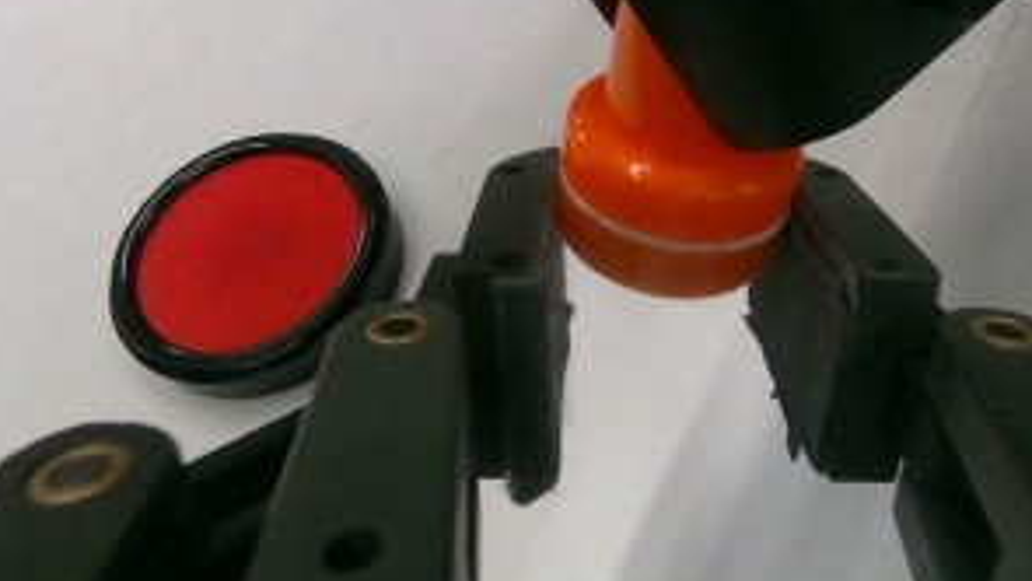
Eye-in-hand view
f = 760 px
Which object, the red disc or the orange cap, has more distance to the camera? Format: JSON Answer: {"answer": "red disc"}
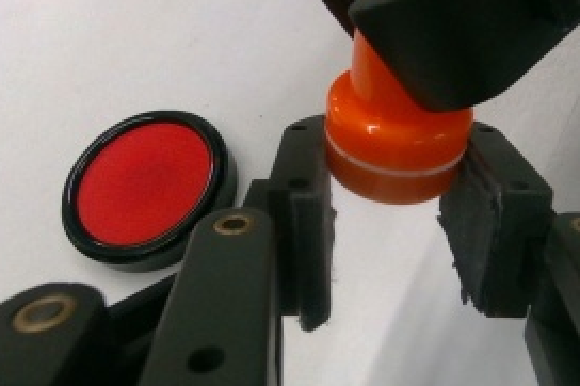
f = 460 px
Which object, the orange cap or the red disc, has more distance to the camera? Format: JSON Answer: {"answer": "red disc"}
